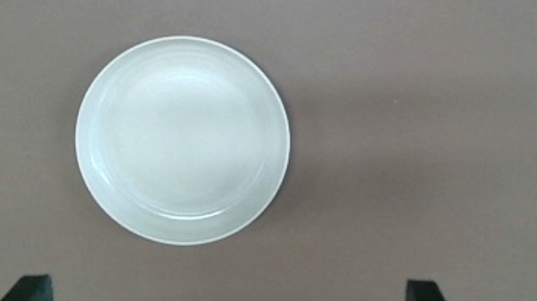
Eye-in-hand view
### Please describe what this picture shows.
A round, whitish plate lies on a plain greyish-brown surface, with two dark gripper tips visible at the bottom edge of the image.

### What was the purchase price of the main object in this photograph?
The photograph cannot show its price.

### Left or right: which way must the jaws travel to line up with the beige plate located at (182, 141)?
Left.

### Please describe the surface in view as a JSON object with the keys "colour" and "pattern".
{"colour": "greyish-brown", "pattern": "plain"}

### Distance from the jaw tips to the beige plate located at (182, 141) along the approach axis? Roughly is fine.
0.41 metres.

